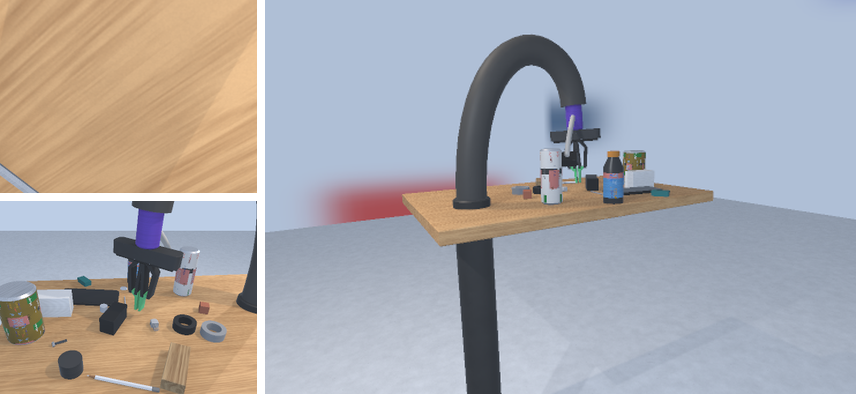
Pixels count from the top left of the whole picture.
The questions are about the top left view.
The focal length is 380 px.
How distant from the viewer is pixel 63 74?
113 mm

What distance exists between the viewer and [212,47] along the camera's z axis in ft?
0.33

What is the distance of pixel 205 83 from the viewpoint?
0.11m

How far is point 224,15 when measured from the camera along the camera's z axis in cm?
9.7

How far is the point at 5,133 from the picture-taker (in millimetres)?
129

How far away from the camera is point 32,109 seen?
122 mm
